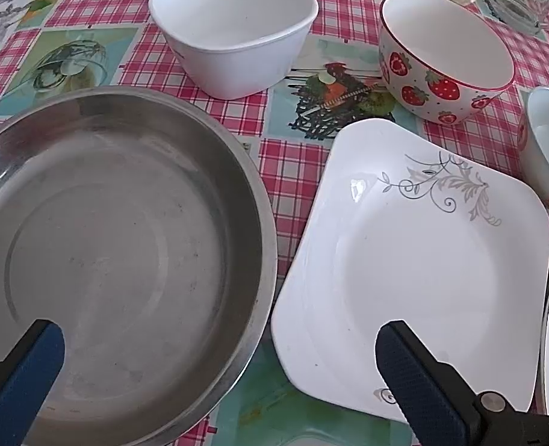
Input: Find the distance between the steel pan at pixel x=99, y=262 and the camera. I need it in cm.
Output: About 20.6 centimetres from the camera.
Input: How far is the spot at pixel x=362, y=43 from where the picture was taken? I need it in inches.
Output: Close to 11.8 inches.
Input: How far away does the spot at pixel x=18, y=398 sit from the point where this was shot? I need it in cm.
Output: Around 6.5 centimetres.
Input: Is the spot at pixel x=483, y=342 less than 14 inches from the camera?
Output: Yep
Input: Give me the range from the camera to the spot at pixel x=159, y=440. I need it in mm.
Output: About 141 millimetres from the camera.
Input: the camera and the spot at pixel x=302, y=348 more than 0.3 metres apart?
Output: Nope
